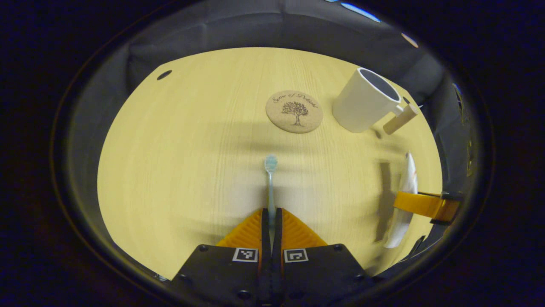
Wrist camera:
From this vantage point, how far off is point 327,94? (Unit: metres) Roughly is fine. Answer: 0.22 metres.
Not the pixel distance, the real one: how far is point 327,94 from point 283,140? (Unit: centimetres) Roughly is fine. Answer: 15 centimetres.
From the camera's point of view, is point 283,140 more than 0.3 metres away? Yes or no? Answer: No.
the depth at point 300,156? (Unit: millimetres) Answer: 178 millimetres.
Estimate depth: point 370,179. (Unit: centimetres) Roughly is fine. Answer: 18 centimetres.
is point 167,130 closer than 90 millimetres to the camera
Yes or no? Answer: No.
